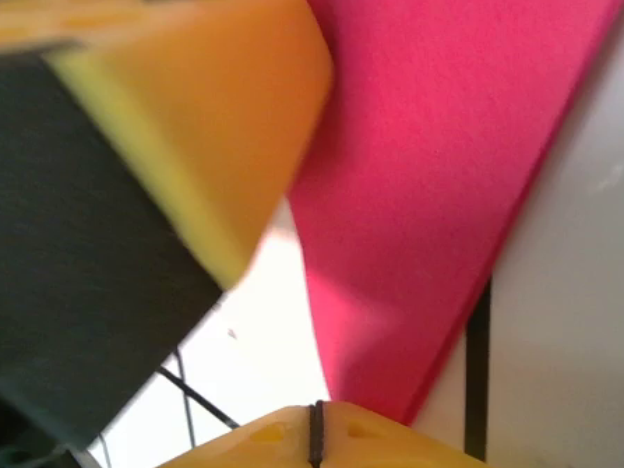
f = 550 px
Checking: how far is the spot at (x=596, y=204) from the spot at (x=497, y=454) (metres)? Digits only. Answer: 0.042
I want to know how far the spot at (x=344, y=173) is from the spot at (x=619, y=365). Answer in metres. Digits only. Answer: 0.046
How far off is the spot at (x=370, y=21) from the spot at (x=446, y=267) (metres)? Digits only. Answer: 0.036
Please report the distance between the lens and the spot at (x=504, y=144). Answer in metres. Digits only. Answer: 0.067
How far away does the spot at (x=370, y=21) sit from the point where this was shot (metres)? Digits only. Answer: 0.077
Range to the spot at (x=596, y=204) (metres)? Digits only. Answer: 0.062
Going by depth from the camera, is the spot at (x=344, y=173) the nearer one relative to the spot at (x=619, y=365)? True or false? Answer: False
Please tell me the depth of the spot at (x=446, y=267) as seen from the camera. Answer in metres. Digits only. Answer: 0.078
